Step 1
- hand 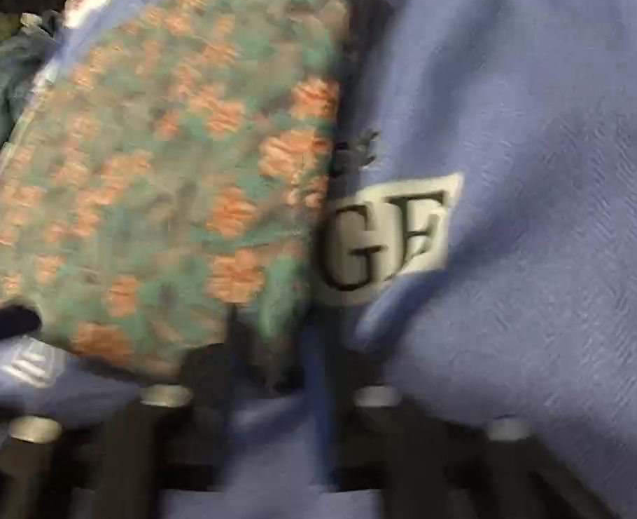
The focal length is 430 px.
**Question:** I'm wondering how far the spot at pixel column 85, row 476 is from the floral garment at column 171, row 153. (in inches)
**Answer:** 6.2 inches.

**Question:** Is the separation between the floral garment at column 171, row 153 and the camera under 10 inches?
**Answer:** Yes.

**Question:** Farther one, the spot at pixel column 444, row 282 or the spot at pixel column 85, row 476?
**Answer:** The spot at pixel column 444, row 282.

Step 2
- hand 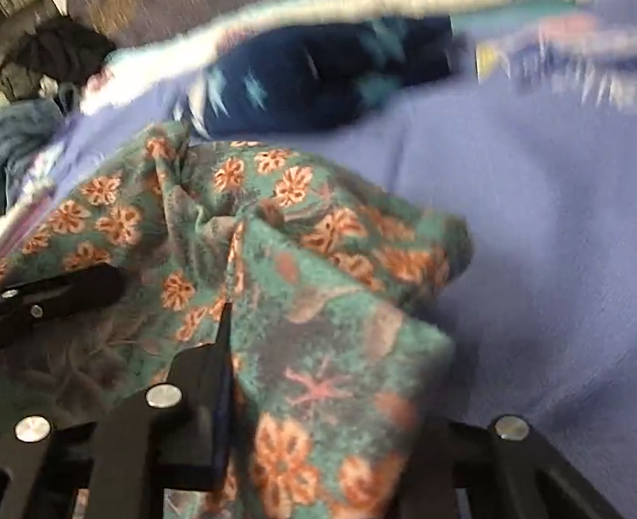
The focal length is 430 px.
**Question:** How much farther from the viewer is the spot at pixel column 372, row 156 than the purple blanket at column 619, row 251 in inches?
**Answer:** 4.5 inches.

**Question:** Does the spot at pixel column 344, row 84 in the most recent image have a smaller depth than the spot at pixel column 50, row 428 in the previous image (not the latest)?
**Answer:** No.

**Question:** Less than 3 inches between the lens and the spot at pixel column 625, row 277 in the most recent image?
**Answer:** No.

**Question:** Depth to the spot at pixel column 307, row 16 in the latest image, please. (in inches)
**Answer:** 26.7 inches.

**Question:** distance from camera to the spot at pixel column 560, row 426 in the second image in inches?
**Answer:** 4.9 inches.

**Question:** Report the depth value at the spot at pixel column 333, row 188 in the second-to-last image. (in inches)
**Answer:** 5.6 inches.

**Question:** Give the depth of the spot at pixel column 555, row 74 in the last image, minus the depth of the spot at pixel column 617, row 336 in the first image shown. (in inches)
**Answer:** 6.7 inches.

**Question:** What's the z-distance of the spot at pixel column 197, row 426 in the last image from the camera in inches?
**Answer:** 2.9 inches.

